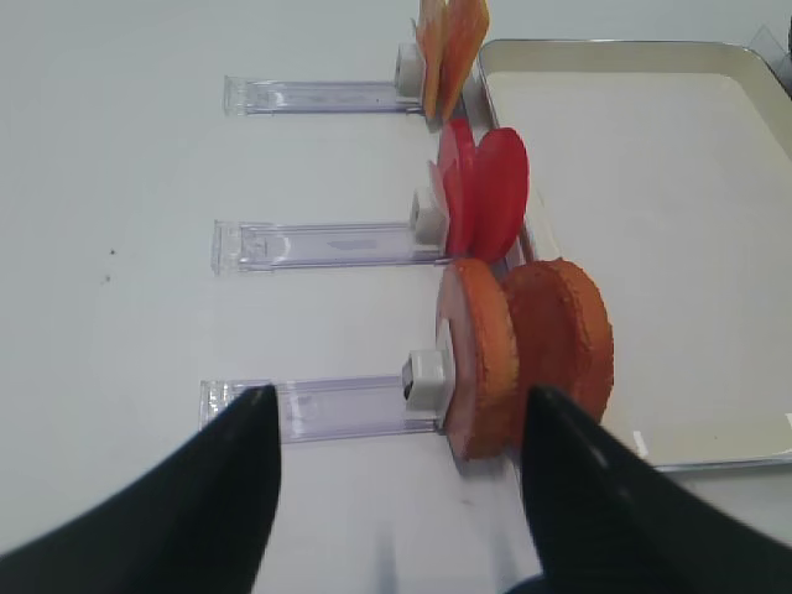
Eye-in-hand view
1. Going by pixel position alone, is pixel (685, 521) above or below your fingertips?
below
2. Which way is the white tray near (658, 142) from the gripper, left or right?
right
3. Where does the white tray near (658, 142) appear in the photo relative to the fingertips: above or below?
above
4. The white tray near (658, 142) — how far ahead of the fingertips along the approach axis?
approx. 38.1 centimeters
